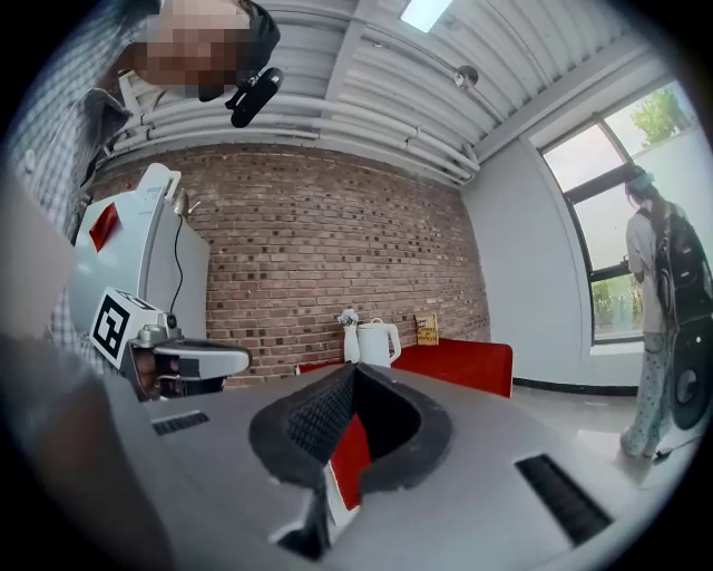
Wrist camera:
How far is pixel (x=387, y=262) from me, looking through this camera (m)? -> It's roughly 1.315 meters from the lens.
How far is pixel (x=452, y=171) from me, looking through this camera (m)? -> It's roughly 1.568 meters from the lens.
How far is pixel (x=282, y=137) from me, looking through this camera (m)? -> It's roughly 1.158 meters from the lens.
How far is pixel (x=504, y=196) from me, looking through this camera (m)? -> It's roughly 1.441 meters from the lens.
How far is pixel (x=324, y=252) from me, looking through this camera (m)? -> It's roughly 1.149 meters from the lens.
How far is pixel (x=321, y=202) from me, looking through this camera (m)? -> It's roughly 1.205 meters from the lens.
